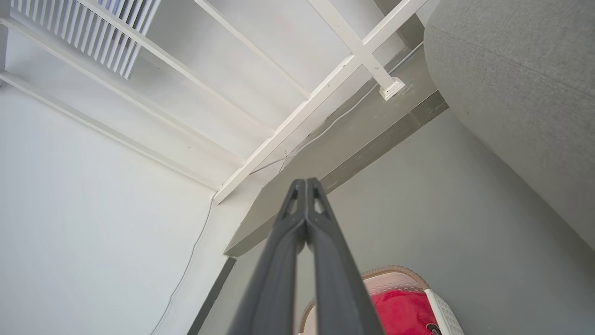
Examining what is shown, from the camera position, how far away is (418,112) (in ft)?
2.073

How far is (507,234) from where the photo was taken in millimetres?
389

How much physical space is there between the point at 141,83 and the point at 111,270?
745mm

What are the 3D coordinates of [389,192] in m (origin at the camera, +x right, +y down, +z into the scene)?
(0.258, 0.073, 0.634)

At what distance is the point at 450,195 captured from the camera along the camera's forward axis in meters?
0.502

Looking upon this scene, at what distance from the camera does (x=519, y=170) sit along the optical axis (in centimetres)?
29.3

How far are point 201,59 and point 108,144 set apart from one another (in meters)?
0.481

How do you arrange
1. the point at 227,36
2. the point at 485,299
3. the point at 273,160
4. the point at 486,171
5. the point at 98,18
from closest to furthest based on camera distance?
the point at 485,299, the point at 486,171, the point at 98,18, the point at 227,36, the point at 273,160

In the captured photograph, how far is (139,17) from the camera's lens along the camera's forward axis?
643 mm

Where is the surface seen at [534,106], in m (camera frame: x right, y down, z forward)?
(0.214, -0.055, 0.195)

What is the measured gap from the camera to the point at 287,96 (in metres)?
0.996

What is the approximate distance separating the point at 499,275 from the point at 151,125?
3.683 feet

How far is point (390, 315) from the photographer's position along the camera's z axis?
38.0cm

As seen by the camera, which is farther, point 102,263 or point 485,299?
point 102,263

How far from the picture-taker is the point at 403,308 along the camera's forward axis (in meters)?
0.374

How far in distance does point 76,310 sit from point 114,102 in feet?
2.623

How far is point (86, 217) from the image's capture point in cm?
81.9

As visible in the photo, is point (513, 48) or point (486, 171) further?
point (486, 171)

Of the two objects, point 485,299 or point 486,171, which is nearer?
point 485,299

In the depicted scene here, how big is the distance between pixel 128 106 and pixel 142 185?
31.4cm

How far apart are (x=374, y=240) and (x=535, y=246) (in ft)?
1.017

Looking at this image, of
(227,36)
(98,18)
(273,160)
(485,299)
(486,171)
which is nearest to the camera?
(485,299)

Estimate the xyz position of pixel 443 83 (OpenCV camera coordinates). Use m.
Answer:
(0.238, -0.136, 0.364)
